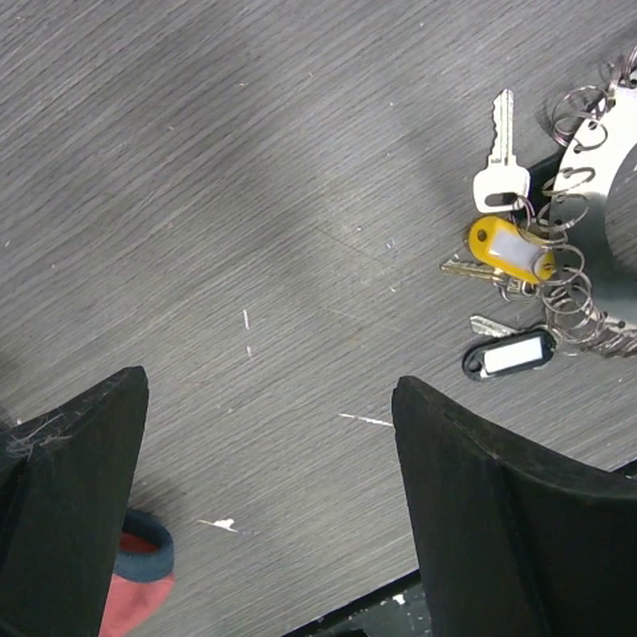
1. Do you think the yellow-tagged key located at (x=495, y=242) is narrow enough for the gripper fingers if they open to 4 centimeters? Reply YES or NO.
YES.
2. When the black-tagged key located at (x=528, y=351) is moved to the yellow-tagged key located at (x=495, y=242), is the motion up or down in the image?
up
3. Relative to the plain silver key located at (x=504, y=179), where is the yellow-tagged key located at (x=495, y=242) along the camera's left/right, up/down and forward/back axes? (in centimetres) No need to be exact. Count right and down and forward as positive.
0, 3, 1
